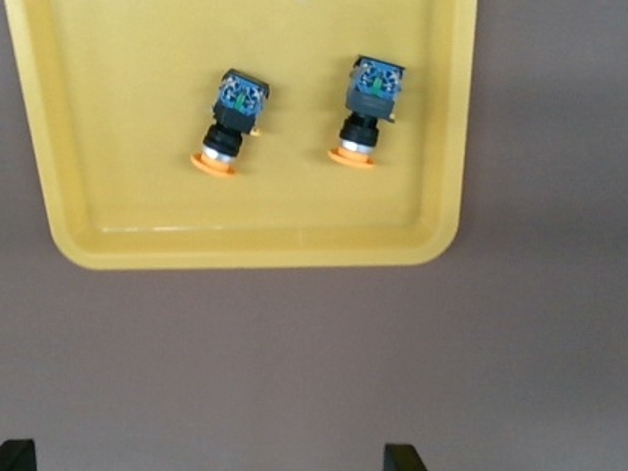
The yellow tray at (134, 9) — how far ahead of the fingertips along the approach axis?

313 millimetres

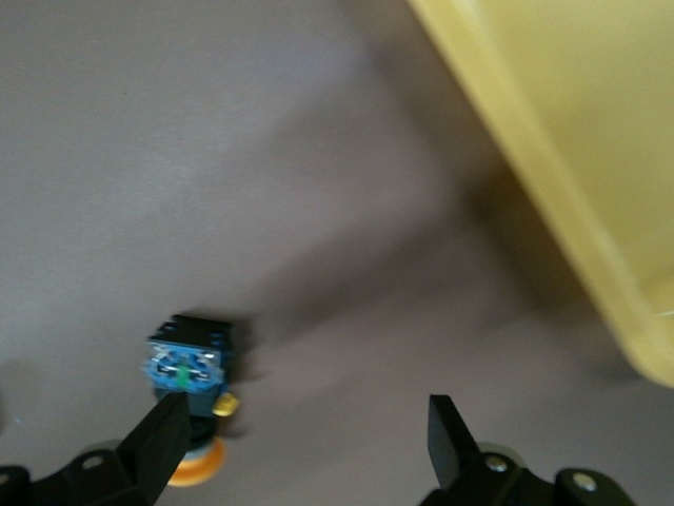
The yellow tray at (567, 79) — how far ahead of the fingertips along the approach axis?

24 millimetres

